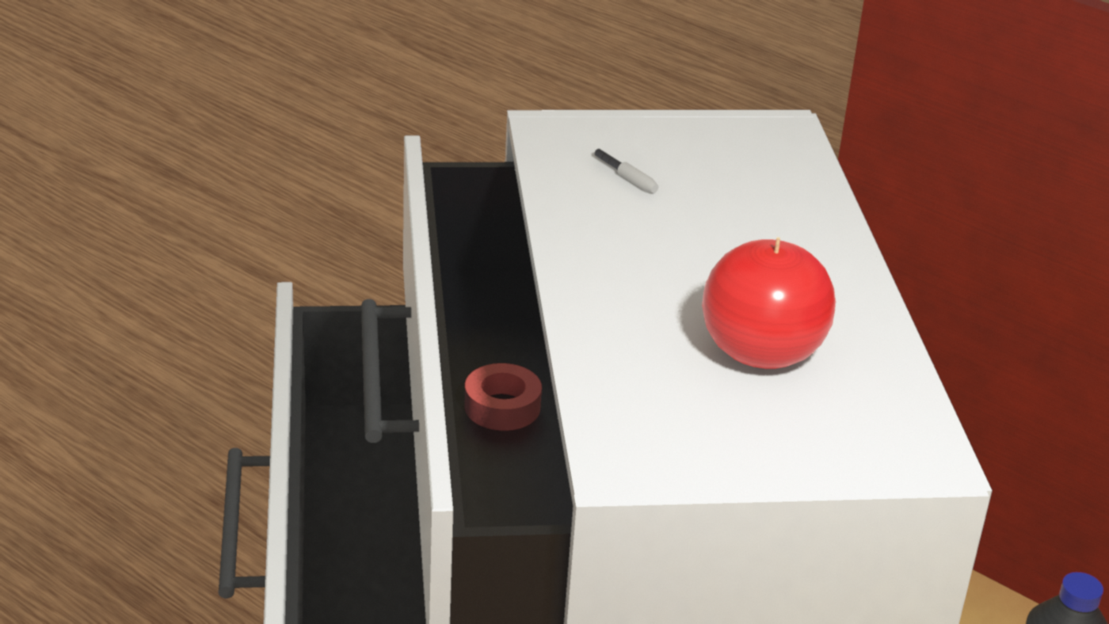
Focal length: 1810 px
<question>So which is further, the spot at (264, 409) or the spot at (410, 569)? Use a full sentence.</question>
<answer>Between the spot at (264, 409) and the spot at (410, 569), the object deeper in the scene is the spot at (264, 409).</answer>
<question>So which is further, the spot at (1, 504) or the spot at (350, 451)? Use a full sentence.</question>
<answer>Between the spot at (1, 504) and the spot at (350, 451), the object deeper in the scene is the spot at (1, 504).</answer>
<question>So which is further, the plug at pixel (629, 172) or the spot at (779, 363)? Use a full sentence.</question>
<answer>Between the plug at pixel (629, 172) and the spot at (779, 363), the object deeper in the scene is the plug at pixel (629, 172).</answer>
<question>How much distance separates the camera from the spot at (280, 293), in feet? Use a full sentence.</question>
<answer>Looking through the camera, the spot at (280, 293) is about 4.7 ft away.</answer>
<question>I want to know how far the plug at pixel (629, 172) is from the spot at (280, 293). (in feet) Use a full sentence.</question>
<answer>The segment joining the plug at pixel (629, 172) and the spot at (280, 293) has a length of 1.0 ft.</answer>
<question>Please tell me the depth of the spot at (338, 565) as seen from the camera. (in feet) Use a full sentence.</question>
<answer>The distance between the lens and the spot at (338, 565) is 4.5 ft.</answer>
